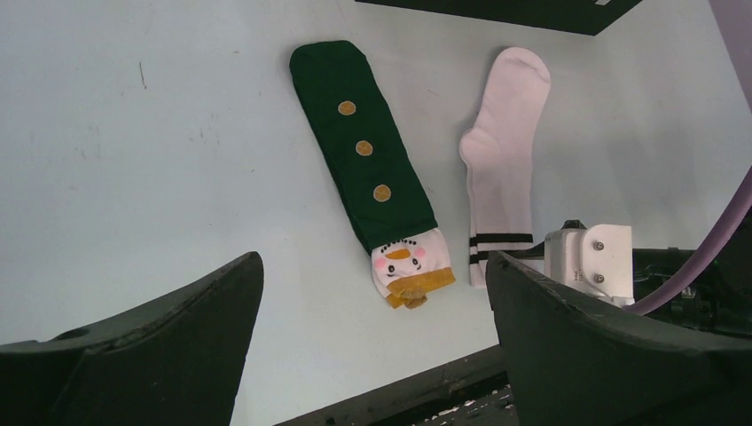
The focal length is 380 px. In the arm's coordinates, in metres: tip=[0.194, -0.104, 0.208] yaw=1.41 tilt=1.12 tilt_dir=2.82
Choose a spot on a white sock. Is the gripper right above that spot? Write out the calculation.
White sock: at (497, 142)
Where the gripper would land: (305, 282)
Error right in the image ≈ 0.205 m
Error up in the image ≈ 0.154 m
Image right, in the arm's axes = (cos(yaw), sin(yaw)) = (cos(1.41), sin(1.41)) = (0.160, 0.987)
Image up, in the arm's axes = (-sin(yaw), cos(yaw)) = (-0.987, 0.160)
Move = error right · image right + error up · image up = 0.205 · (0.160, 0.987) + 0.154 · (-0.987, 0.160) = (-0.119, 0.227) m
New position = tip + move = (0.194, -0.104) + (-0.119, 0.227) = (0.075, 0.123) m
Length of the move = √((-0.119)² + 0.227²) = 0.256 m
Lined up (within 0.02 m)? 0.256 ≥ 0.02, so no
